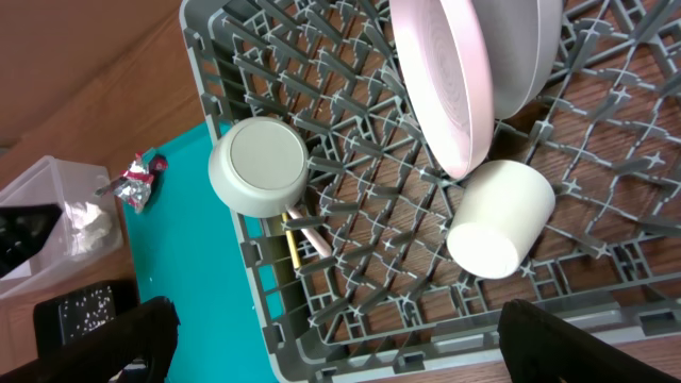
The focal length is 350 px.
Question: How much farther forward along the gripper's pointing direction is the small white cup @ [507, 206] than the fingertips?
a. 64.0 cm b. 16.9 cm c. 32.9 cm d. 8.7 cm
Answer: b. 16.9 cm

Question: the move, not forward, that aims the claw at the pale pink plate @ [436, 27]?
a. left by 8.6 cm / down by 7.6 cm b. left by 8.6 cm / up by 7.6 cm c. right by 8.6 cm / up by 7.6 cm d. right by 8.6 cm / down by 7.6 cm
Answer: c. right by 8.6 cm / up by 7.6 cm

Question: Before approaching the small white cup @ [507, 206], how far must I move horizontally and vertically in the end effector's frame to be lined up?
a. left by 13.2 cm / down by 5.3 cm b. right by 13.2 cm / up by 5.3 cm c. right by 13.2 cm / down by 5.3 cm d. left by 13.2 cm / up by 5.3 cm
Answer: c. right by 13.2 cm / down by 5.3 cm

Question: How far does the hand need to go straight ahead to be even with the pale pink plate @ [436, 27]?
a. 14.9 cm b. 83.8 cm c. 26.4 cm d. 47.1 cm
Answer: c. 26.4 cm

